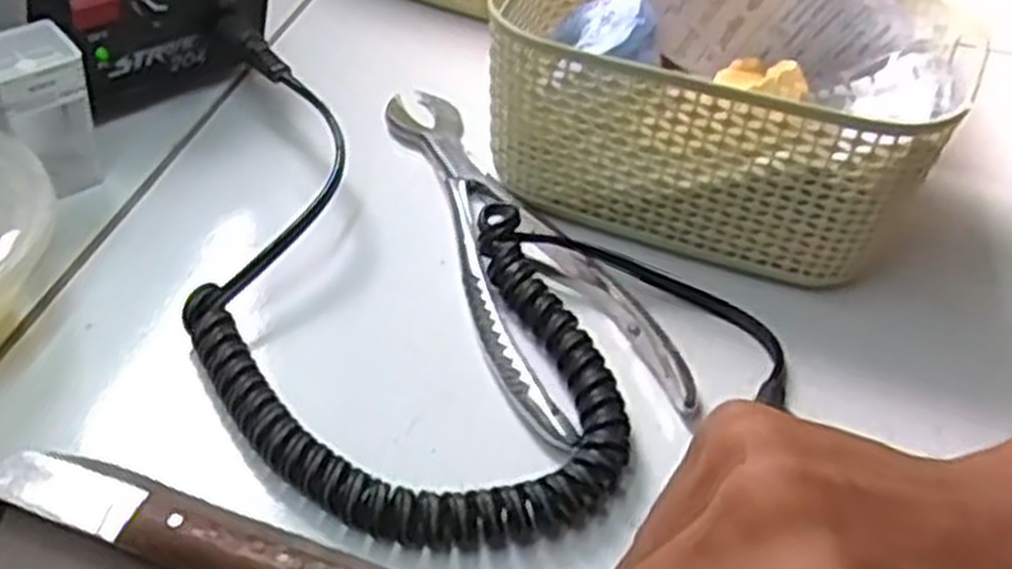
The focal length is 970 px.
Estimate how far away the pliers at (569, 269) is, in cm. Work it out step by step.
Edge pixels: (423, 92), (687, 423)
Actual span across the line of sight ≈ 16.2 cm
Apparent span = √((687 - 423)² + (423 - 92)²) = 423 px
Depth = focal length × actual span / apparent span = 970 × 16.2 / 423 = 37.1 cm
